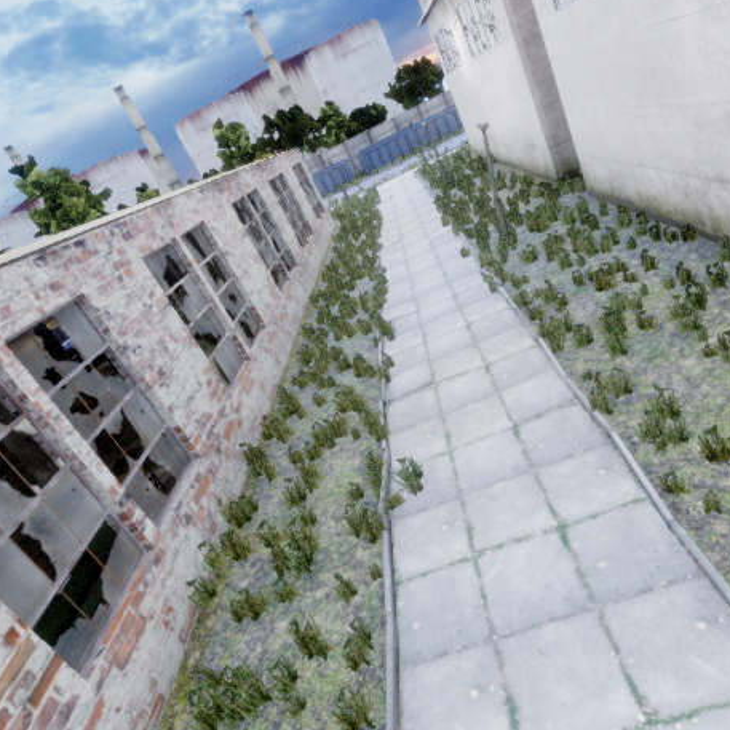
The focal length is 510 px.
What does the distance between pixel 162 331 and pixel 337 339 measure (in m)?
5.49

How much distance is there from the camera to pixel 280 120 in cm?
5649

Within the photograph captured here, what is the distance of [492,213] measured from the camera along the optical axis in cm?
1652

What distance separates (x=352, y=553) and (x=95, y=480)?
3.34 metres

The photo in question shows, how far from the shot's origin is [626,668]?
430 cm

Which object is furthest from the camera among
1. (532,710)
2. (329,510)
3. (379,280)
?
(379,280)

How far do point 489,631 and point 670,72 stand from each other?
9.18 meters

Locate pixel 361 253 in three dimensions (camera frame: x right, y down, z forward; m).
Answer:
(-0.11, -4.54, 20.29)

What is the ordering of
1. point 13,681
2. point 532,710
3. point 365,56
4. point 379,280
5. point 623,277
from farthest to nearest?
1. point 365,56
2. point 379,280
3. point 623,277
4. point 13,681
5. point 532,710

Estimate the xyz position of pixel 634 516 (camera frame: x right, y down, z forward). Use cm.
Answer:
(284, 158, 539)

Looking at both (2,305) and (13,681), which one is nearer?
(13,681)

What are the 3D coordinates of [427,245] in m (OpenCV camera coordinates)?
(2.25, -4.34, 18.06)

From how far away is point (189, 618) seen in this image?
23.1ft

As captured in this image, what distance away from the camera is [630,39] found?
9.05 meters

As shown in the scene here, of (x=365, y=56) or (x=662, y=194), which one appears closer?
(x=662, y=194)

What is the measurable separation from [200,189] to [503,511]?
36.4ft

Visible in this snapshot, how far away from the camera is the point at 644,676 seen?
4192mm

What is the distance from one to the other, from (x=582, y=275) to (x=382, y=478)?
5.90 metres

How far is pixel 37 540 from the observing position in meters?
11.4

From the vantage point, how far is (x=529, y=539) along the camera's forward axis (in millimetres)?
5766

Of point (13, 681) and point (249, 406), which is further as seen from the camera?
point (249, 406)

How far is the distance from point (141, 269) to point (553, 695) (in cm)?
854

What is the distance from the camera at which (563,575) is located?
5221 mm
